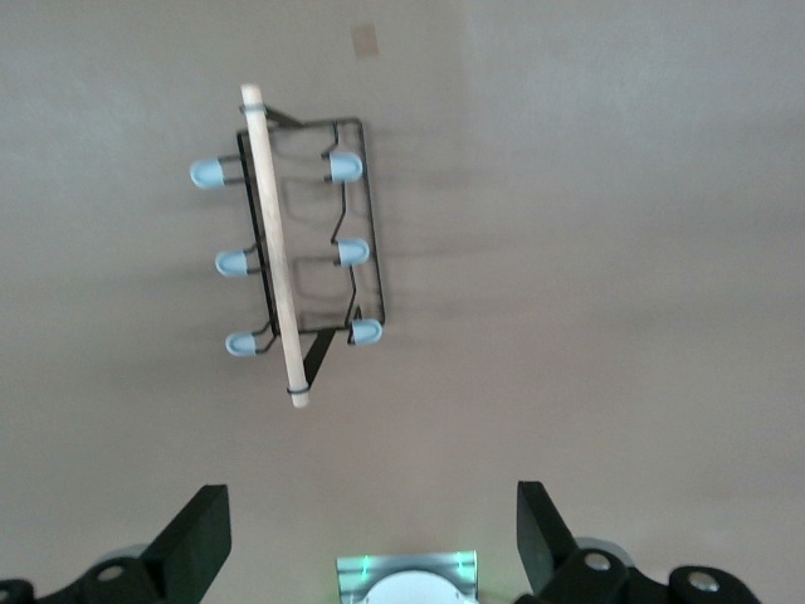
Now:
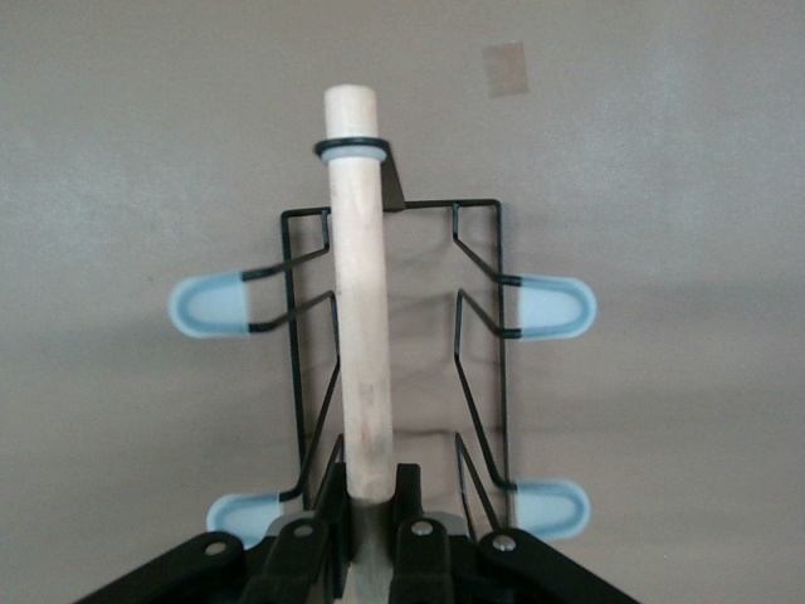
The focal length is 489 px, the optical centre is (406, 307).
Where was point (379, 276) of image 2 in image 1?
[270, 155]
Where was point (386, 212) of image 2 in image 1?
[299, 128]
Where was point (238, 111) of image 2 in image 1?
[208, 67]
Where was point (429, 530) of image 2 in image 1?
on the gripper
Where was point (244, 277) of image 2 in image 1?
[220, 160]
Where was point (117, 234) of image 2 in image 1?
[142, 143]
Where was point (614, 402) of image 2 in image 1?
[435, 238]
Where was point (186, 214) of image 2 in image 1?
[182, 131]
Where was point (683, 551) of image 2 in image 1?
[478, 323]
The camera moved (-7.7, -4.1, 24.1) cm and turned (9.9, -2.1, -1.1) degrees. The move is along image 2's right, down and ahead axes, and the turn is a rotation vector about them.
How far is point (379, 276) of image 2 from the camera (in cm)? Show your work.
Match in image 1: (270, 155)
Lens distortion: small
Corrected for the turn = (270, 155) rotated by (-9.9, 2.1, 1.1) degrees = (296, 242)
Disparity in x = 296 - 379 = -83 px
Pixels from centre = 296 - 406 = -110 px
Depth = (focal length × move right - pixels from centre × move ahead) / disparity = (489 × (-7.7) - (-110) × 24.1) / (-83) = (-3765.3 - (-2651)) / (-83) = -1114.3 / (-83) = 13.4 cm
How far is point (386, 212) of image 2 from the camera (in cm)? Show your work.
Match in image 1: (299, 128)
Lens distortion: small
Corrected for the turn = (299, 128) rotated by (-9.9, 2.1, 1.1) degrees = (325, 218)
Disparity in x = 325 - 386 = -61 px
Pixels from centre = 325 - 406 = -81 px
Depth = (focal length × move right - pixels from centre × move ahead) / disparity = (489 × (-7.7) - (-81) × 24.1) / (-61) = (-3765.3 - (-1952.1)) / (-61) = -1813.2 / (-61) = 29.7 cm
